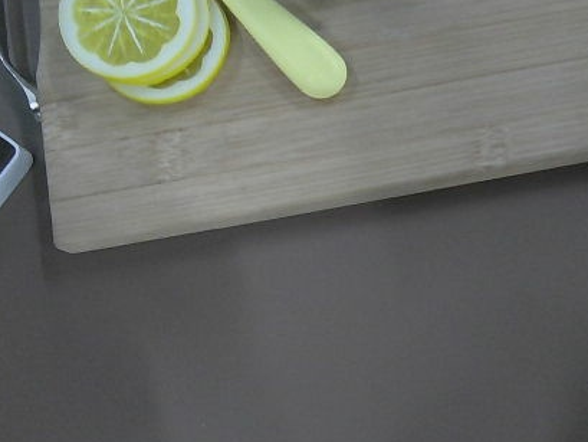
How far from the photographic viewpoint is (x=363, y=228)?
0.941 feet

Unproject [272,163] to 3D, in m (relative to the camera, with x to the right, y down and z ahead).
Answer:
(-0.009, -0.024, 0.281)

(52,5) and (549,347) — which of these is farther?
(52,5)

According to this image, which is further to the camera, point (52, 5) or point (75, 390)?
point (52, 5)

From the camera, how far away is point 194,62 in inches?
11.10

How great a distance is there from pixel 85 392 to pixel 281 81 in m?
0.154

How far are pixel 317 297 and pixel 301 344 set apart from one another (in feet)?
0.069

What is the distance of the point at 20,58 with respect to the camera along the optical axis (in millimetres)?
311

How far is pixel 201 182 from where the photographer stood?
281 millimetres

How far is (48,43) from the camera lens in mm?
297

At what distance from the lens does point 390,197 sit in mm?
289

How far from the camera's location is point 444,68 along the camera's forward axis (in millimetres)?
285

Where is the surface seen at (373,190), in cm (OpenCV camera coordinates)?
(3.3, -1.2, 27.7)

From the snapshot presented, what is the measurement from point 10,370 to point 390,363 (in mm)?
159

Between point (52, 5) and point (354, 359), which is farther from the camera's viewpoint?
point (52, 5)

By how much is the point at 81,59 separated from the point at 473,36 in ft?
0.539

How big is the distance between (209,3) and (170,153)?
0.066 m

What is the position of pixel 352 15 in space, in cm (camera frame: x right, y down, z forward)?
(2.6, -8.9, 29.3)

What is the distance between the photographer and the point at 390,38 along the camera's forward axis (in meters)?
0.289

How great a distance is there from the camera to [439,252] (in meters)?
0.283

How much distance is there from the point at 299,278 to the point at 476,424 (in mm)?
94
